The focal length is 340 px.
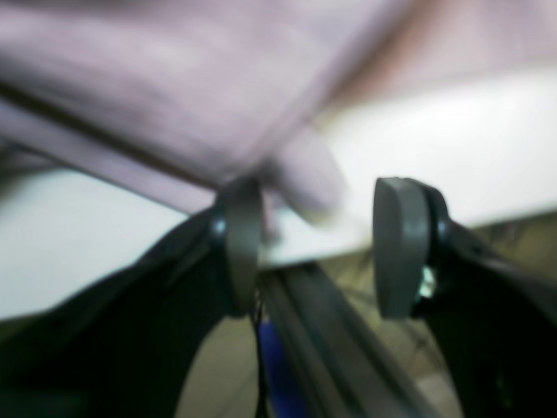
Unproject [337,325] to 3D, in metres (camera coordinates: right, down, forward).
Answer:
(0.047, 0.092, 0.259)

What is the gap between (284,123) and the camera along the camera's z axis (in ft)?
0.431

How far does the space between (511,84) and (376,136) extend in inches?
3.21

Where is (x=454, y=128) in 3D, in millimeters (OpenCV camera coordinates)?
(93, -43, 168)

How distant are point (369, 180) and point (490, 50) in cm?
8.7

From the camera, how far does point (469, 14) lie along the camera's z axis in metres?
0.146

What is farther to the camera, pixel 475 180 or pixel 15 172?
pixel 475 180

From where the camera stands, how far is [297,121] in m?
0.132

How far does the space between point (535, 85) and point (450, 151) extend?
2.36 inches

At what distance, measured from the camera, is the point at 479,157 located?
17.9cm

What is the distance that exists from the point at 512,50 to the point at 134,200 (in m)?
0.192

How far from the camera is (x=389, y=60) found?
14.7cm

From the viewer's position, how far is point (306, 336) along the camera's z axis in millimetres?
260

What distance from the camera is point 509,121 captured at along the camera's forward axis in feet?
0.571

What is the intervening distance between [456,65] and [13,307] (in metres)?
0.219

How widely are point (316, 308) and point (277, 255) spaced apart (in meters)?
0.132

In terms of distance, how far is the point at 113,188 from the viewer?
14.1cm

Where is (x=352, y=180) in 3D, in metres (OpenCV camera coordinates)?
(0.037, -0.014, 0.164)

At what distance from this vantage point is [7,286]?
0.468 feet
